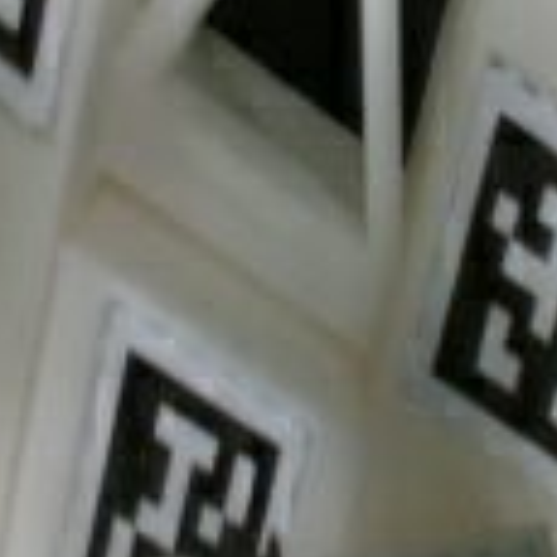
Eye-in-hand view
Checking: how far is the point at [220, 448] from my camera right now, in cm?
approximately 8.7 cm
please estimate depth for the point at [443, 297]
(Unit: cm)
approximately 8.2 cm
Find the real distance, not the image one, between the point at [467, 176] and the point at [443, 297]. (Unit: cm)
approximately 0.8 cm
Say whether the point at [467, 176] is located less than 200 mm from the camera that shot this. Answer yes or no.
yes
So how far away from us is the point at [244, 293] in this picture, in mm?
approximately 90 mm
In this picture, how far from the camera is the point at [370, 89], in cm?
approximately 8.8 cm
